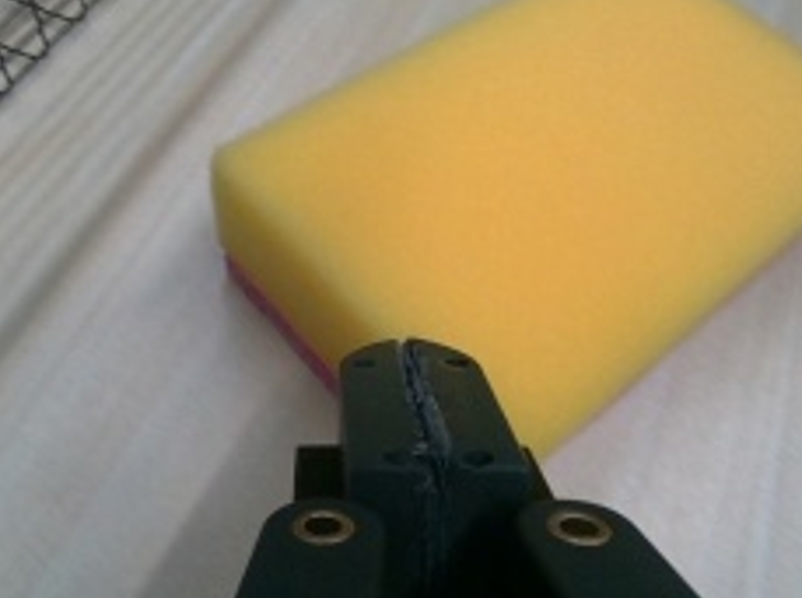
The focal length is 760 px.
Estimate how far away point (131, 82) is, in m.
0.169
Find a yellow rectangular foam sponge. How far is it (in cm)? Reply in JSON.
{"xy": [513, 204], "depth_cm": 11.3}
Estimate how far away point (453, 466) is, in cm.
7.5
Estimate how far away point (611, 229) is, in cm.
11.2
